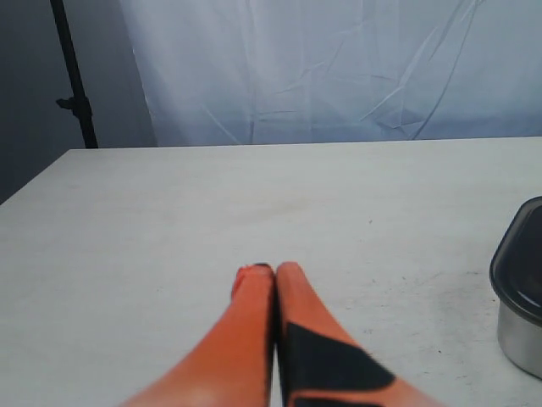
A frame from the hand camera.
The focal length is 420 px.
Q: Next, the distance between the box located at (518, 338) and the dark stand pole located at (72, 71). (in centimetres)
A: approximately 72.2 cm
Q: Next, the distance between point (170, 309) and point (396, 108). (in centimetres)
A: approximately 50.7 cm
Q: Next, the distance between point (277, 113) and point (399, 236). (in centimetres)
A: approximately 35.7 cm
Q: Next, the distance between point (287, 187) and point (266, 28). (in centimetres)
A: approximately 27.5 cm
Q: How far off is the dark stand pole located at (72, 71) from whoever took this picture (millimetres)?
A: approximately 712 mm
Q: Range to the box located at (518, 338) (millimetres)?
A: approximately 295 mm
